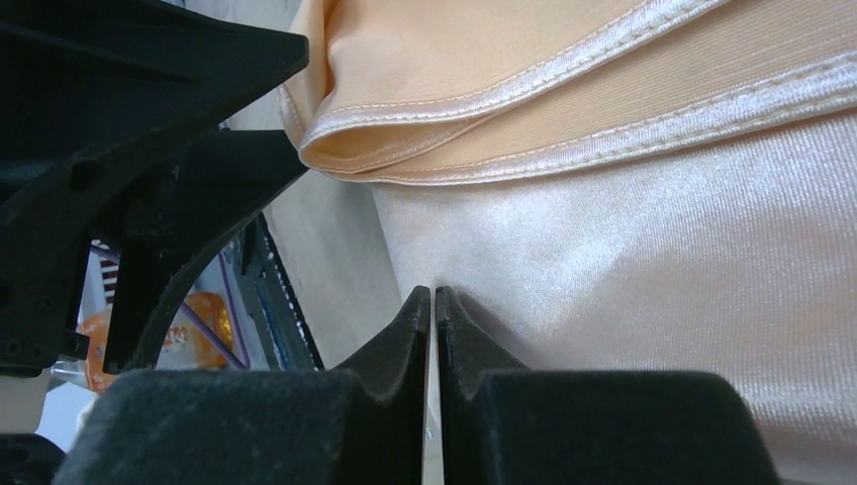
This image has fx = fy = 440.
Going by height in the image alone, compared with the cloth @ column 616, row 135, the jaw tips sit lower.
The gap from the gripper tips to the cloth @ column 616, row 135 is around 8.0 centimetres.
